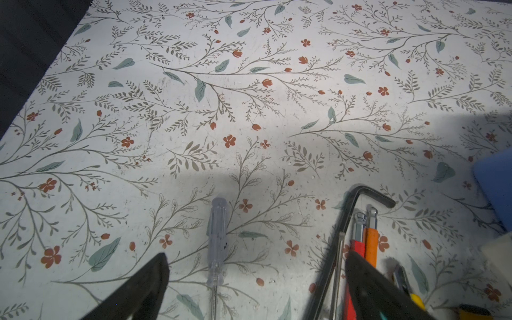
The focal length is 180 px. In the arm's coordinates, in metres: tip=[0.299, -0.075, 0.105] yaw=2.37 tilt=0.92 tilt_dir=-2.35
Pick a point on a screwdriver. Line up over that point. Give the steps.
Screwdriver: pixel (217, 243)
Going straight down, the gripper lands at: (254, 259)
Error right in the image: about -0.035 m
Error up in the image: about 0.013 m
Image right, in the arm's axes = (cos(yaw), sin(yaw)) = (cos(2.37), sin(2.37)) = (-0.717, 0.697)
Image up, in the arm's axes = (-sin(yaw), cos(yaw)) = (-0.697, -0.717)
Move = error right * image right + error up * image up = -0.035 * (-0.717, 0.697) + 0.013 * (-0.697, -0.717) = (0.016, -0.034) m
Target = tip + move = (0.299, -0.075) + (0.016, -0.034) = (0.315, -0.109) m
Distance to move = sqrt(0.016^2 + (-0.034)^2) = 0.038 m
Lined up already (within 0.02 m)? 0.038 >= 0.02, so no
